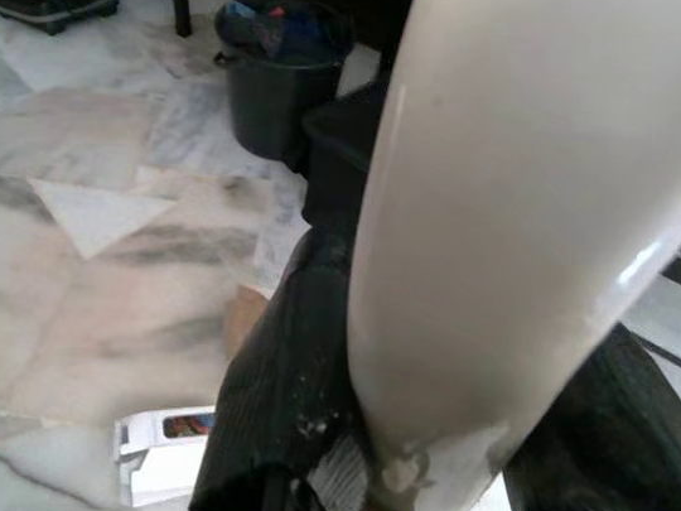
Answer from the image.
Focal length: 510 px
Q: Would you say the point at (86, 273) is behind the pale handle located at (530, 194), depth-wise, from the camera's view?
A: yep
